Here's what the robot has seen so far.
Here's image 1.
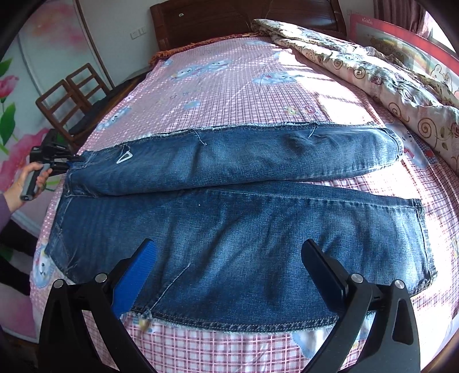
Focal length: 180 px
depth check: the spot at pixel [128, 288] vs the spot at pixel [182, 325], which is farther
The spot at pixel [182, 325].
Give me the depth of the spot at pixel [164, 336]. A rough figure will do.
153 mm.
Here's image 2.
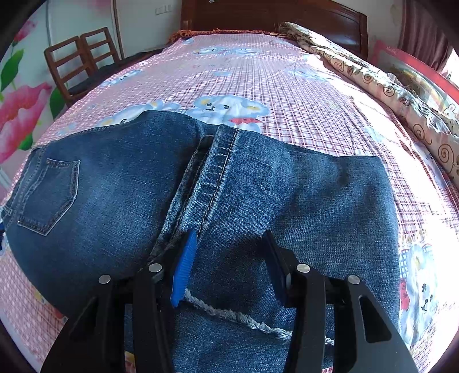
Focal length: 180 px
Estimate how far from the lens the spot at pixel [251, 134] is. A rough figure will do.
164 mm.
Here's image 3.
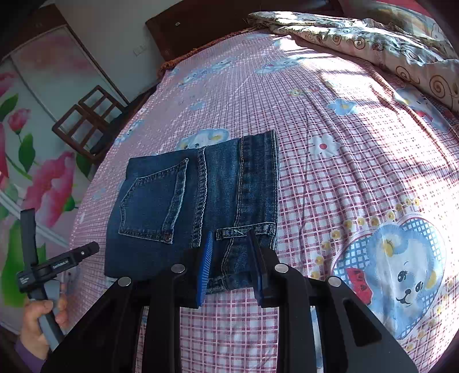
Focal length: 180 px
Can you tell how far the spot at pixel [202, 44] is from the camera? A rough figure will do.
1160 mm.
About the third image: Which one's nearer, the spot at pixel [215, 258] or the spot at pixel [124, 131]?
The spot at pixel [215, 258].
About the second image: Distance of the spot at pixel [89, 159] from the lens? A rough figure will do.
176 mm.
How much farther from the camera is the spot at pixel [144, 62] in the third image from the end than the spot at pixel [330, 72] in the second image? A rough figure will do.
839 mm.
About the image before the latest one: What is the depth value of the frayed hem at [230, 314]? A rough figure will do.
91 mm.
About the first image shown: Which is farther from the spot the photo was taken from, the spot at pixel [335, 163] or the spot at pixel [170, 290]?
The spot at pixel [335, 163].
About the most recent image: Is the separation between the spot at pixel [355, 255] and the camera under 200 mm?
Yep.
